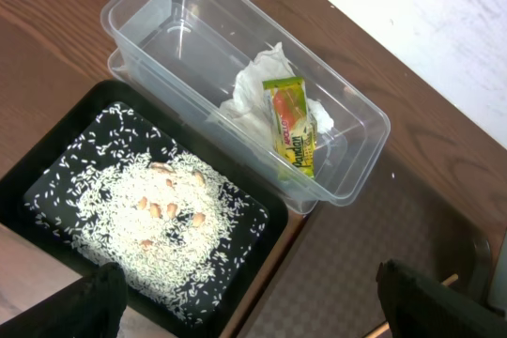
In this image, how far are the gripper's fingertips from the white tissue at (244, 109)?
32.9 cm
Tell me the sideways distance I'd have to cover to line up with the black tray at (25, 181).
Left by 24.5 cm
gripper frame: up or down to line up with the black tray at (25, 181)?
Down
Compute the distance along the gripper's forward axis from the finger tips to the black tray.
21.9 cm
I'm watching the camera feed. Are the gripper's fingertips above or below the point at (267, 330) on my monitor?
Above
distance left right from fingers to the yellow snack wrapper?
Right by 5.8 cm
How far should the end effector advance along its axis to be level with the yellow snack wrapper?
31.1 cm
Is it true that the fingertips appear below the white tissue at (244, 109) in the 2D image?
Yes
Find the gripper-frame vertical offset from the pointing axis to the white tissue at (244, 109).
Down by 3.4 cm
